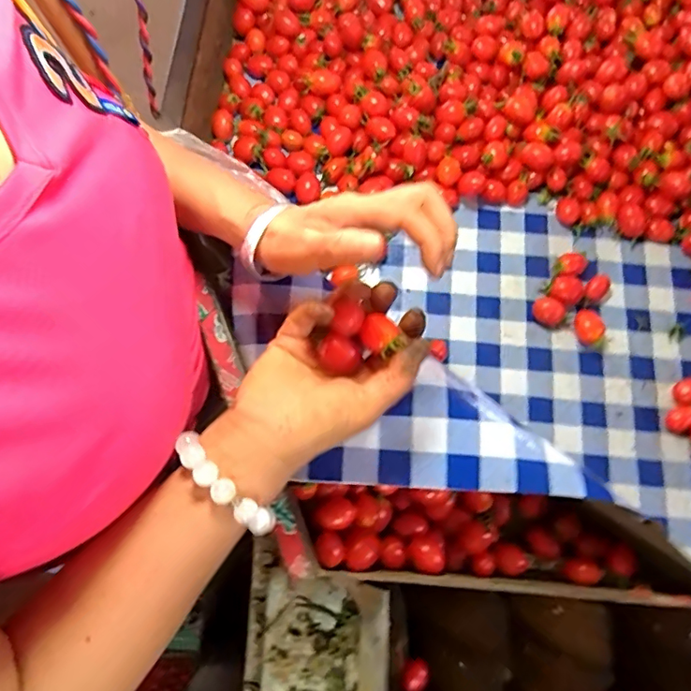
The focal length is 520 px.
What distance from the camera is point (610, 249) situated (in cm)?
54.5

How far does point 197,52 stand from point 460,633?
599 millimetres

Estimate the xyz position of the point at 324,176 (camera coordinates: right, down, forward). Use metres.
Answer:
(-0.022, -0.176, 0.546)

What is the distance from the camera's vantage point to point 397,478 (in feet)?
1.221

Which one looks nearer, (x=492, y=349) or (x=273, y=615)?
(x=273, y=615)

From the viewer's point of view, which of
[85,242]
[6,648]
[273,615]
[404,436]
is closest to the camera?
[85,242]

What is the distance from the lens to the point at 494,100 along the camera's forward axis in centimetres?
56.2

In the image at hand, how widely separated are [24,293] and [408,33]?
0.555 m

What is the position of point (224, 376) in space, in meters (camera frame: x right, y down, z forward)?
(-0.093, 0.024, 0.402)

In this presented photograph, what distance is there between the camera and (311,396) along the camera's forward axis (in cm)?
32.1

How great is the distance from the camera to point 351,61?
1.930 feet

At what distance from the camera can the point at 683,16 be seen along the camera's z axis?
1.881 feet

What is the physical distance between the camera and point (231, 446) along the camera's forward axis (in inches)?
12.41

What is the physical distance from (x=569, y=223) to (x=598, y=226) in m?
0.029

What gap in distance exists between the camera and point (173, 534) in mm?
305

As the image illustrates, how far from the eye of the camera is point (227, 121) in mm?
565

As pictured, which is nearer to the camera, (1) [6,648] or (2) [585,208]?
(1) [6,648]

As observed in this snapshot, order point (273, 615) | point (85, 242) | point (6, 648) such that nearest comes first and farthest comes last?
point (85, 242)
point (6, 648)
point (273, 615)

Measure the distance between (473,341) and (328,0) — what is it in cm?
42.9

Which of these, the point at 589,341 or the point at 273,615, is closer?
the point at 273,615

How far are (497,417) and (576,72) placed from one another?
1.360 ft

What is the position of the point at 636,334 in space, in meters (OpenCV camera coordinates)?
(0.286, -0.011, 0.515)

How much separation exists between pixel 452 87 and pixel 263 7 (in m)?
0.236
